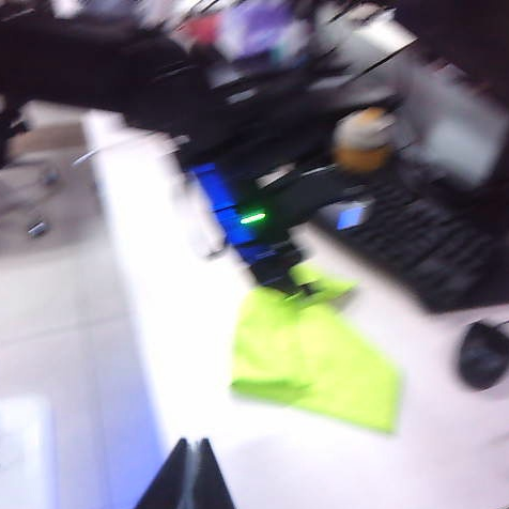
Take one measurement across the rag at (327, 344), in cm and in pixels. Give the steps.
Physical size ≈ 19.1 cm
Endpoints: (236, 321), (392, 361)
Size in pixels = √((392 − 236)² + (361 − 321)²) = 161 px
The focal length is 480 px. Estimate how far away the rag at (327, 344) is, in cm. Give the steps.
Depth = focal length × physical size / size in pixels = 480 × 19.1 / 161 = 56.9 cm
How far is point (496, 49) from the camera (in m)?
0.60
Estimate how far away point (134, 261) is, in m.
0.73
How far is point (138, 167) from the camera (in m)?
0.94
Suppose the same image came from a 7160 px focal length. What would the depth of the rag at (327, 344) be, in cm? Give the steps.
Depth = focal length × physical size / size in pixels = 7160 × 19.1 / 161 = 849.4 cm
